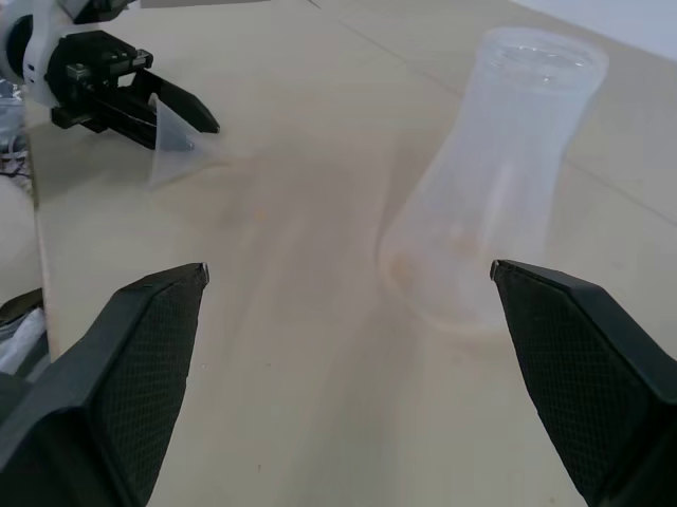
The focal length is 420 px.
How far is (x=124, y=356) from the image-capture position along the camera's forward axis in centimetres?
6.1

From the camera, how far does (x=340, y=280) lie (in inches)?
9.30

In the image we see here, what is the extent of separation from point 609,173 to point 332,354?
0.266m

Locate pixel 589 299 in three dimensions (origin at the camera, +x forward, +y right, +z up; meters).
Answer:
(0.072, 0.044, -0.008)

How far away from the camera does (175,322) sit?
0.080m

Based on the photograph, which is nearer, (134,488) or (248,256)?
(134,488)

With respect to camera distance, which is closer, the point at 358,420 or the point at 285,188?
the point at 358,420

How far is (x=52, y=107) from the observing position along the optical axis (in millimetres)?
282

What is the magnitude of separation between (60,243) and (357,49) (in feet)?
1.211

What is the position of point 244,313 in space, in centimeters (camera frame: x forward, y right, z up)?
(21.8, -4.6, -3.2)

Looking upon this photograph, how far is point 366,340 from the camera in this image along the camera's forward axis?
210 millimetres

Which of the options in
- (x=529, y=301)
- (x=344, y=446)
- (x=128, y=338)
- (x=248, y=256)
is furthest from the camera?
(x=248, y=256)

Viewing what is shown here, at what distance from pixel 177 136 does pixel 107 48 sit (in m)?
0.071

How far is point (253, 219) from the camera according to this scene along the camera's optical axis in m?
0.265

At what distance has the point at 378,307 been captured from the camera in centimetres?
22.4

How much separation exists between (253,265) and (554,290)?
0.185 metres

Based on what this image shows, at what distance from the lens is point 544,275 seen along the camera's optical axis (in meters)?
0.082

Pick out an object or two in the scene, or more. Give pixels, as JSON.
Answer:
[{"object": "bottle", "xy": [497, 180]}, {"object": "funnel", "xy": [170, 143]}]
